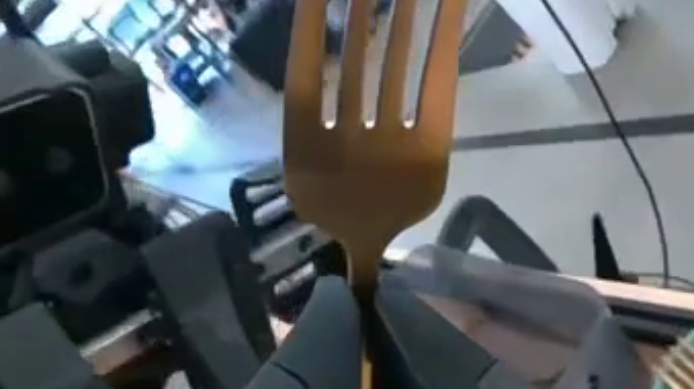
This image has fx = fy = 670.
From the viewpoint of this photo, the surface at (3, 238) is 17.9cm away.
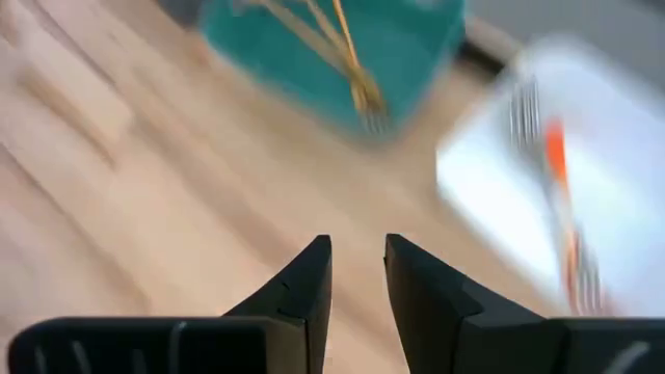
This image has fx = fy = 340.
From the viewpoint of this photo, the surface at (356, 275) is 30.9cm away.
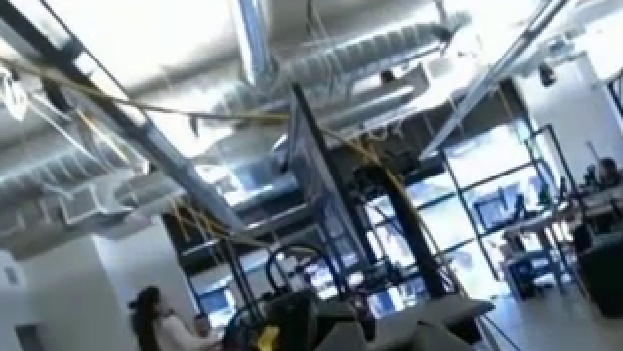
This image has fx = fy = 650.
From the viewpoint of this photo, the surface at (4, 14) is 268.4cm away.
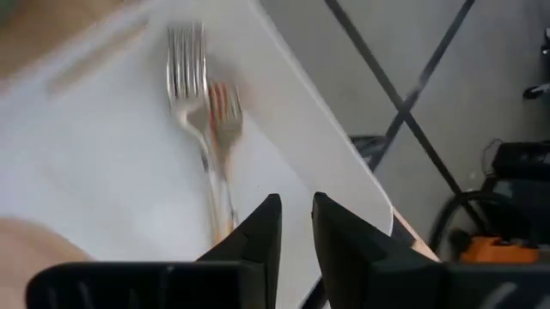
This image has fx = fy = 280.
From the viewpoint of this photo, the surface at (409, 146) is 164.4cm away.
